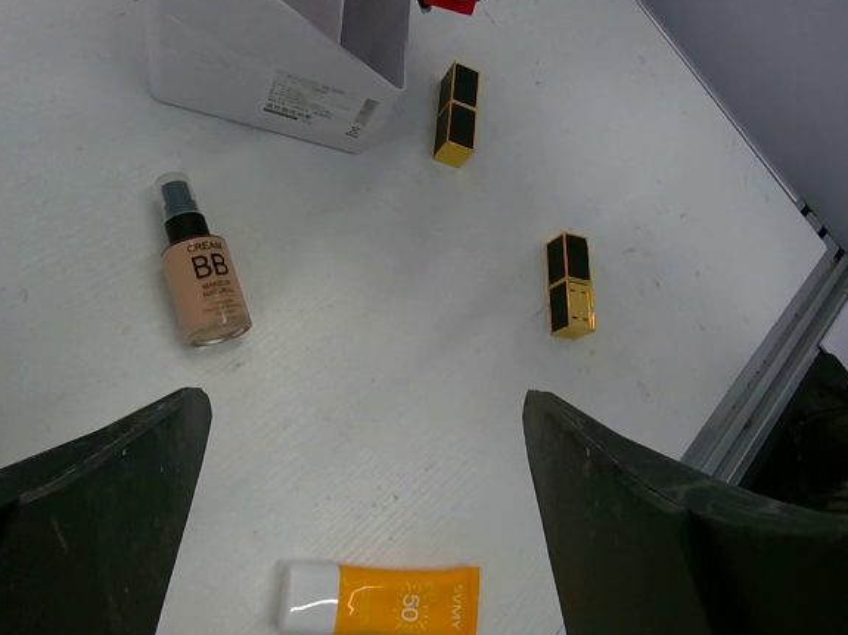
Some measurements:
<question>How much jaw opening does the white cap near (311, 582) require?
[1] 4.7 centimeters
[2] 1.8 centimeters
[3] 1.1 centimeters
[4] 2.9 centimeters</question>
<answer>4</answer>
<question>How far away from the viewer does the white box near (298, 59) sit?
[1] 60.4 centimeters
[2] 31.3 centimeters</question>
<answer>2</answer>
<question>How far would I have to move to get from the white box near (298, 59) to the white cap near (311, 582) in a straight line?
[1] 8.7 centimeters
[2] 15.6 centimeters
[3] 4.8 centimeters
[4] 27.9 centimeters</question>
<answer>4</answer>
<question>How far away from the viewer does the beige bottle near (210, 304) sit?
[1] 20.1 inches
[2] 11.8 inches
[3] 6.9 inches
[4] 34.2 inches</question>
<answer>2</answer>
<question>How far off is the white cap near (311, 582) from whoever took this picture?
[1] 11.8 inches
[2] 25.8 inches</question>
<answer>1</answer>
